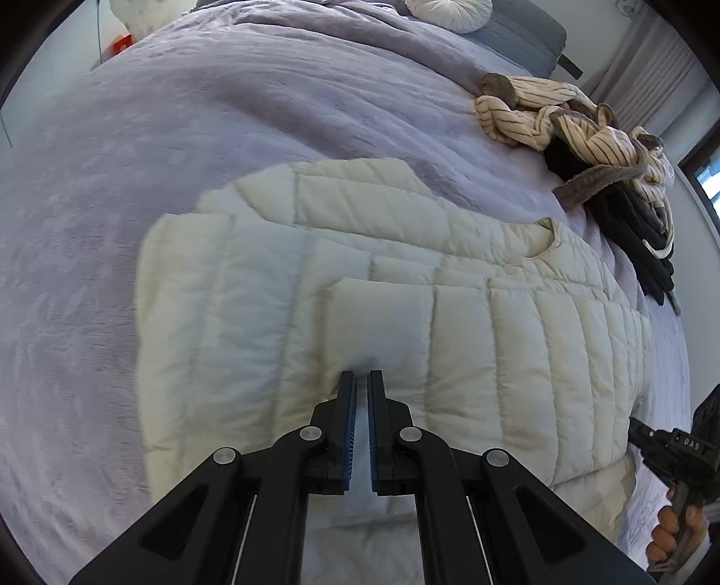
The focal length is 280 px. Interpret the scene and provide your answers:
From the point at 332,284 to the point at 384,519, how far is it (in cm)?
12.2

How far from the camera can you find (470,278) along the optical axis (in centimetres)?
17.7

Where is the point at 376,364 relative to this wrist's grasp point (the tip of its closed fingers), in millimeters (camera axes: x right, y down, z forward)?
(7, -9, -6)

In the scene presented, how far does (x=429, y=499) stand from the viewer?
2.08 inches

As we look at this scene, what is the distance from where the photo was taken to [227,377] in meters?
0.11

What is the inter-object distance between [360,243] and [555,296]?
142 millimetres

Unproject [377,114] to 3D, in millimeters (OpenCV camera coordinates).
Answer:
(17, -217, 259)

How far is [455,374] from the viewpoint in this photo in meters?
0.13

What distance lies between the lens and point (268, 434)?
0.11 meters

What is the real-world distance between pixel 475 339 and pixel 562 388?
0.07 m

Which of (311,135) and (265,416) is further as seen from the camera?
(311,135)

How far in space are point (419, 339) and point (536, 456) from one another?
0.326 ft

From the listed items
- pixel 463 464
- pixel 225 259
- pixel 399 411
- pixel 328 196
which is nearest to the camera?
pixel 463 464

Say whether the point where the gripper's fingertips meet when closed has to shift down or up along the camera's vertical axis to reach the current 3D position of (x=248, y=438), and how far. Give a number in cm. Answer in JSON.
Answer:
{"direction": "down", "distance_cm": 2.4}

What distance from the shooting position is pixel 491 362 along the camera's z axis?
13.5cm

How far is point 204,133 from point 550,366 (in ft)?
1.13

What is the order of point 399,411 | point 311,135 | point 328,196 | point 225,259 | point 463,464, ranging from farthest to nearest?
1. point 311,135
2. point 328,196
3. point 225,259
4. point 399,411
5. point 463,464

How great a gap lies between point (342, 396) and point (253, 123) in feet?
0.90

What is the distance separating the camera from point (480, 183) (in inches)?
10.60

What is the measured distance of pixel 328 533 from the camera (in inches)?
3.86

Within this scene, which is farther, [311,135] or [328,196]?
[311,135]

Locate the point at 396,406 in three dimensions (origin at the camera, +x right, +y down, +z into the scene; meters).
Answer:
(0.012, 0.037, 0.098)

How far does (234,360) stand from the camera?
0.371ft

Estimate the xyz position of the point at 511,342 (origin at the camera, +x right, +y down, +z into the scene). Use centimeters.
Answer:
(8.5, 2.0, 14.1)

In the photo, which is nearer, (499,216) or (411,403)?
(411,403)

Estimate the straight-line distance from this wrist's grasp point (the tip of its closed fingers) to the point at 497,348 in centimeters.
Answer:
7.5

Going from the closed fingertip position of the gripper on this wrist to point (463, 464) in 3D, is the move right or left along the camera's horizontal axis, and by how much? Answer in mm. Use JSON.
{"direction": "right", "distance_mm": 30}
